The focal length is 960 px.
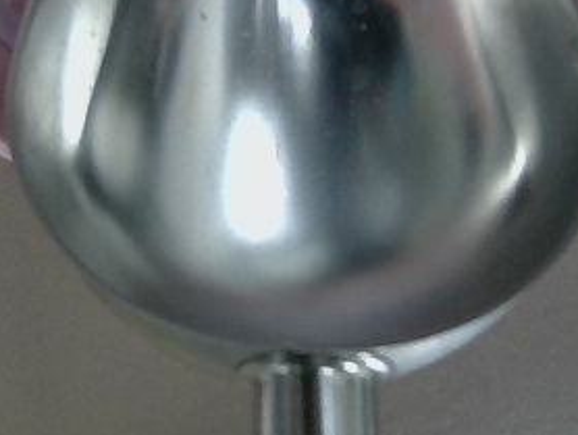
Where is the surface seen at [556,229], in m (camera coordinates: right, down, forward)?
(0.036, 0.002, 0.133)

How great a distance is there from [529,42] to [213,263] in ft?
0.178

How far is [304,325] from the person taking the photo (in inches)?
4.74

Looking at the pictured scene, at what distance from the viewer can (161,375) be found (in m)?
0.338

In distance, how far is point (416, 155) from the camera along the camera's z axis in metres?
0.121

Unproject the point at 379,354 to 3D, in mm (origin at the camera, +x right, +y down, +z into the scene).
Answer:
(11, 18, 124)

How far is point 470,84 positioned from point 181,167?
0.039m

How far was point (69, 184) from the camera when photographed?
129 millimetres

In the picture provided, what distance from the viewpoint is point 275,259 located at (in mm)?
118

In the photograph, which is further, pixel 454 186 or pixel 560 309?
pixel 560 309

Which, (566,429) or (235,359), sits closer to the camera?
(235,359)

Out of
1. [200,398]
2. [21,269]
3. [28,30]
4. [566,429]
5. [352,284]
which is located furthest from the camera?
[566,429]

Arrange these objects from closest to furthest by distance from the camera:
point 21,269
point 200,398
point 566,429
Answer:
point 21,269
point 200,398
point 566,429

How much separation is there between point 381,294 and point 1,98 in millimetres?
106

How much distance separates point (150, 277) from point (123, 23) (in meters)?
0.035

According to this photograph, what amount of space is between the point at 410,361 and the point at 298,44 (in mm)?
43

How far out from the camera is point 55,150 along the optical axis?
130mm

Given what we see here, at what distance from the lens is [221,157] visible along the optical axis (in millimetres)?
120

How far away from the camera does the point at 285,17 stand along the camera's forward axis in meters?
0.122

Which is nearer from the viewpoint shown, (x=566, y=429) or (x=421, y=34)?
(x=421, y=34)

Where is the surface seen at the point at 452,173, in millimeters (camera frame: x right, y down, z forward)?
(21, -6, 123)

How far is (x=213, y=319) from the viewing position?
12.2 cm
